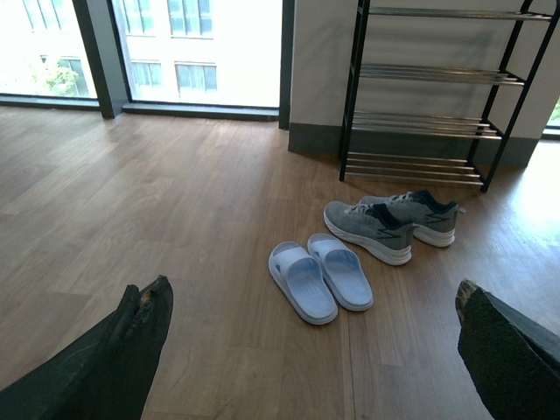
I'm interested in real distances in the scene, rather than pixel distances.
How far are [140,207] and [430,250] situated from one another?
795mm

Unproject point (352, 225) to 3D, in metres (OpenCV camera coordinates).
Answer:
(0.178, 0.025, 0.855)

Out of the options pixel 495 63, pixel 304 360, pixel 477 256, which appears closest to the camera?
pixel 304 360

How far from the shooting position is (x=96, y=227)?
3.026 feet

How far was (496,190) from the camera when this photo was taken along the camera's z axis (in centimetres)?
107.7

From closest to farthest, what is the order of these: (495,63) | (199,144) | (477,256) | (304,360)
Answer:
(304,360) → (477,256) → (495,63) → (199,144)

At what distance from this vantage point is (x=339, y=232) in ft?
2.87

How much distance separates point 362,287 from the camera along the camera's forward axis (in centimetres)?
72.3

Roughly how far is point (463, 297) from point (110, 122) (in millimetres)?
1849

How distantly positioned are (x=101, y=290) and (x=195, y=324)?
0.739ft

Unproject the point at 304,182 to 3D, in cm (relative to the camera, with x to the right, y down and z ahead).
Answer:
(8.3, -10.5, 112.8)

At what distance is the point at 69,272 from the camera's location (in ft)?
2.54

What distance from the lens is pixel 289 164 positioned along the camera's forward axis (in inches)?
48.84

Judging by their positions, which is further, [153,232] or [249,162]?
[249,162]

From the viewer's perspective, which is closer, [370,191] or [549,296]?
[549,296]

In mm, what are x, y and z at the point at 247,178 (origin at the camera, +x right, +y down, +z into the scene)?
(-106, -119, 1156)

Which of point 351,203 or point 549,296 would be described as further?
point 351,203

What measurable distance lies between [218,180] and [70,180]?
0.50 metres

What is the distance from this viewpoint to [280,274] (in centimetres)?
73.4

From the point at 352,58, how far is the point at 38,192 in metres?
1.07

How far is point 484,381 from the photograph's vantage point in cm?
8.1

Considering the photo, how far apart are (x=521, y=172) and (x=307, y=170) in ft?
2.40

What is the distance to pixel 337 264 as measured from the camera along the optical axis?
30.40 inches
